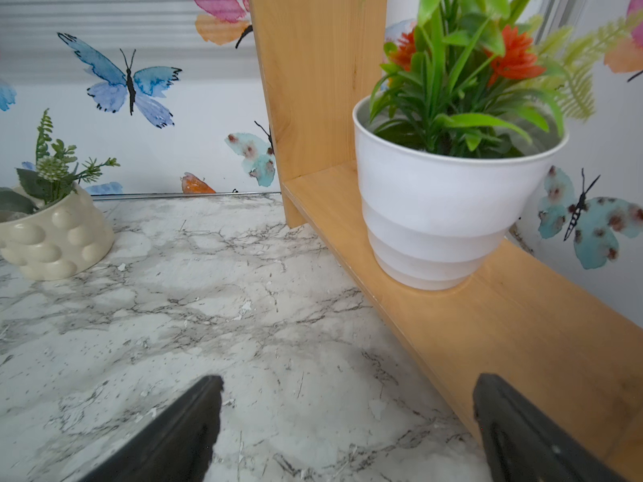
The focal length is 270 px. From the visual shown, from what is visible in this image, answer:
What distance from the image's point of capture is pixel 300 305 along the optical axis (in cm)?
30.4

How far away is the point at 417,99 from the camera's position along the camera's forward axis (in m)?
0.155

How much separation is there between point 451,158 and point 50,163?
38.0cm

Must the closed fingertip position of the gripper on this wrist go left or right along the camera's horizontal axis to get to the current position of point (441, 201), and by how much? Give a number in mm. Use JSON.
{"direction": "right", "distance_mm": 58}

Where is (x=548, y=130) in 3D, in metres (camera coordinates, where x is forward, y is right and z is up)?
(0.128, 0.116, 0.052)

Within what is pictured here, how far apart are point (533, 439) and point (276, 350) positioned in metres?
0.230

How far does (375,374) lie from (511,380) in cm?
11.3

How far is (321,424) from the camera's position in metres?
0.220

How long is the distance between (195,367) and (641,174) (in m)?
0.486

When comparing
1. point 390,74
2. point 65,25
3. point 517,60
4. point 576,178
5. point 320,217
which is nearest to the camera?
point 517,60

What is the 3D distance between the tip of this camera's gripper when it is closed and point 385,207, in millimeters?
105

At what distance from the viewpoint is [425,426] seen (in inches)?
8.43

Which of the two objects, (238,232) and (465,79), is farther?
(238,232)

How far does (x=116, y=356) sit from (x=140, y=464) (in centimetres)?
26.6

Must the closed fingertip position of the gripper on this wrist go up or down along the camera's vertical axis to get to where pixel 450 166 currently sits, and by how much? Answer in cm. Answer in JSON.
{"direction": "up", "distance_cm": 8.4}

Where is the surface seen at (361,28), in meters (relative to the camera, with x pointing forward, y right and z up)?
(0.293, 0.045, 0.218)

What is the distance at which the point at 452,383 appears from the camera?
0.540ft

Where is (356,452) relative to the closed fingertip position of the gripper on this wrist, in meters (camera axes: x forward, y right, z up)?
(0.111, 0.019, -0.100)

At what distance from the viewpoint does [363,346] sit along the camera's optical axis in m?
0.265

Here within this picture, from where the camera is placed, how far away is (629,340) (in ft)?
0.569

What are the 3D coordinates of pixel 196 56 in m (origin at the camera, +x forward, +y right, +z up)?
(0.371, -0.164, 0.229)

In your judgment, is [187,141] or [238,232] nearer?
[238,232]

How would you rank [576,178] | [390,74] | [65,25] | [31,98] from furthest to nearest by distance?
[31,98] > [65,25] > [576,178] > [390,74]

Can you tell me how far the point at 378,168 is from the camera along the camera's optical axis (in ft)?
0.504

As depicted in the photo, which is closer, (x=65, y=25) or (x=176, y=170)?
(x=65, y=25)

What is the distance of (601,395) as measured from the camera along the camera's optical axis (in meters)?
0.152

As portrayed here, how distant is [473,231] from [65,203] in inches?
16.09
